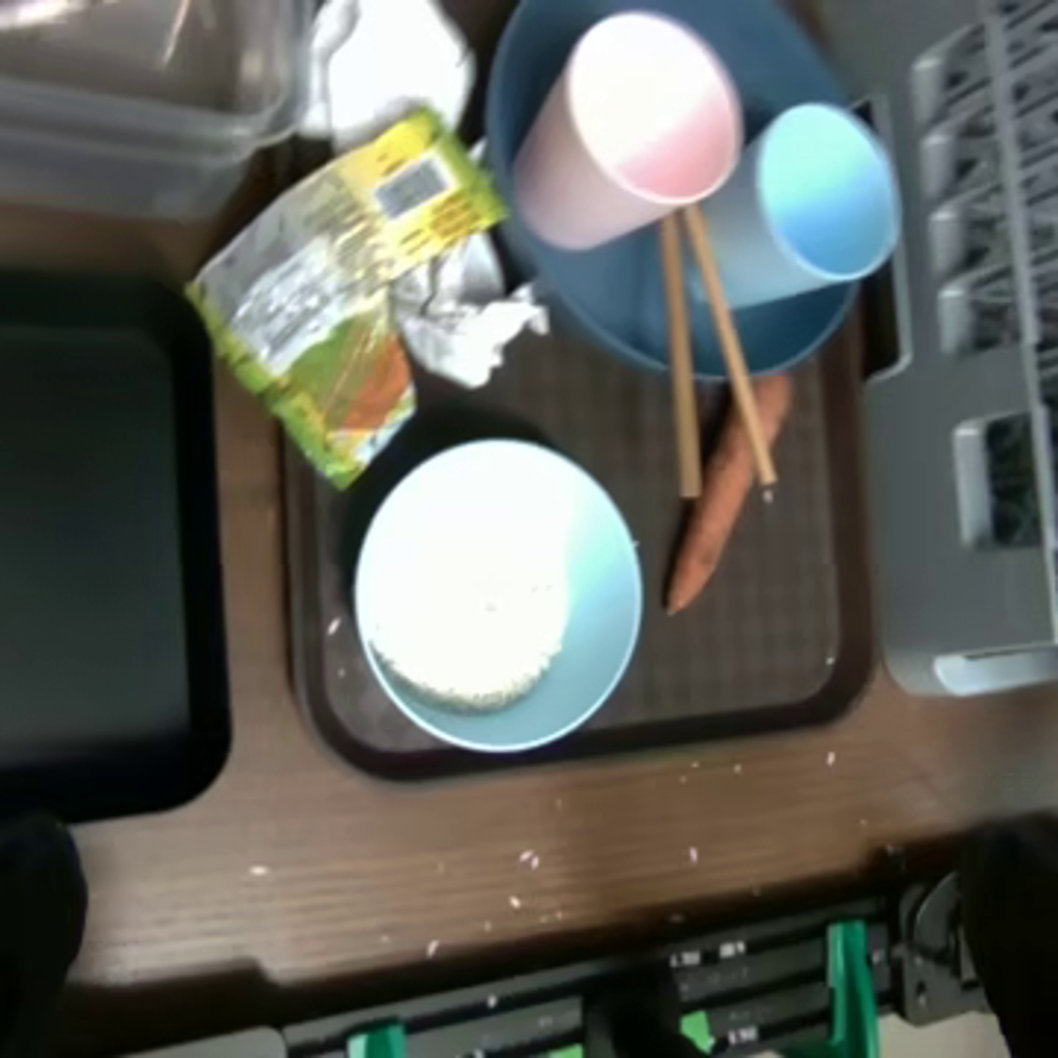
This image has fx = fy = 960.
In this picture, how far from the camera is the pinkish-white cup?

0.390 m.

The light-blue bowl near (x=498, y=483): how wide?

0.116 m.

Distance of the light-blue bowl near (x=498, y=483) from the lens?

0.396 m.

